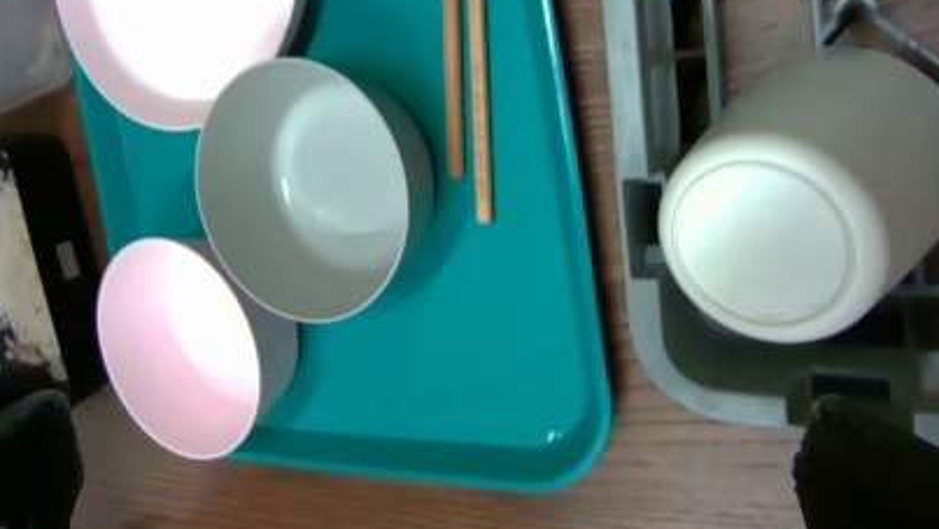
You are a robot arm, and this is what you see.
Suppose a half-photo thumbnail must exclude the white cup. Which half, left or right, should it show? Left.
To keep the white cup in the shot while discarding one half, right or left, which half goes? Left.
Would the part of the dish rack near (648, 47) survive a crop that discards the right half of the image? No.
